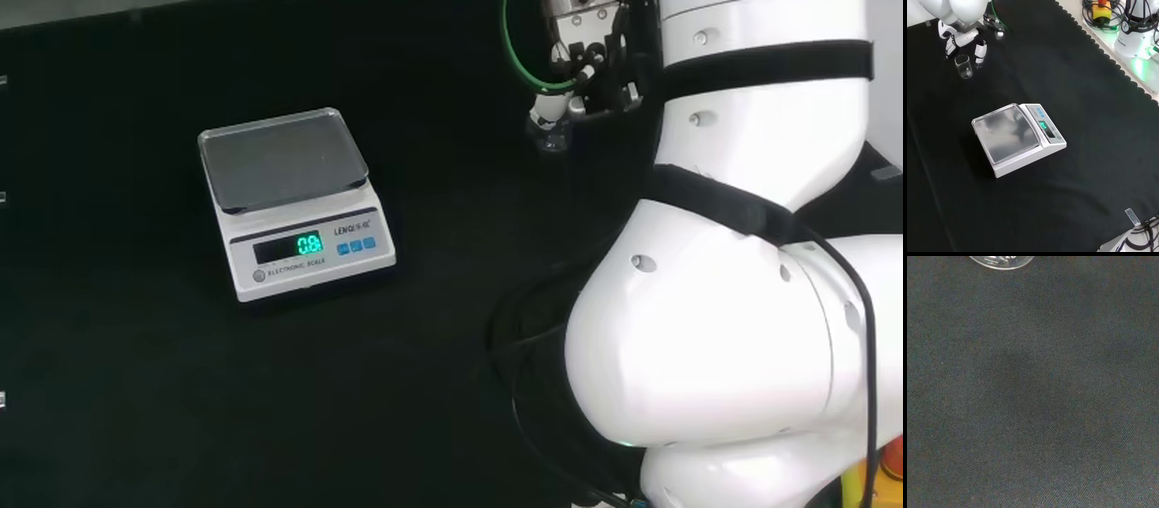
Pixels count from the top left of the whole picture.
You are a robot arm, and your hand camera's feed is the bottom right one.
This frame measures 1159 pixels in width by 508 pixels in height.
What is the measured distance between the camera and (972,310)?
0.570 feet

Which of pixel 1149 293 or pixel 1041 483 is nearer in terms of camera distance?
pixel 1041 483

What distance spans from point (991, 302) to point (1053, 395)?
0.062 m

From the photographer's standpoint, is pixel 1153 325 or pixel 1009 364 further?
pixel 1153 325

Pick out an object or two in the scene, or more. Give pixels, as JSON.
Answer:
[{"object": "beaker", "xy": [1001, 261]}]

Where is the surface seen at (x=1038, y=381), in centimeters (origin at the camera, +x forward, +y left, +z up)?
(16.7, -0.3, 0.0)

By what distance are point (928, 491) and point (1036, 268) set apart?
13.5 cm

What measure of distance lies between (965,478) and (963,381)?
0.046 m

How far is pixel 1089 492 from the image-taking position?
153 mm

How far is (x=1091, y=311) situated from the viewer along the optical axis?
19.0cm

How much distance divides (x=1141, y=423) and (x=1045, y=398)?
0.054 metres

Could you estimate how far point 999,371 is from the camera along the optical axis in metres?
0.165

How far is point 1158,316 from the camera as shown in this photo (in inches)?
7.86

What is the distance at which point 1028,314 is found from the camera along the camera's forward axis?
0.591 ft

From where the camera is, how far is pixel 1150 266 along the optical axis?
21.2 centimetres

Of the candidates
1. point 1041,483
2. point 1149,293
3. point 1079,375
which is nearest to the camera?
point 1041,483

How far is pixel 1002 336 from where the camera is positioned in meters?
0.172

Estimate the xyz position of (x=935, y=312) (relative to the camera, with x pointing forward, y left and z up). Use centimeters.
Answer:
(16.9, 5.1, 3.6)
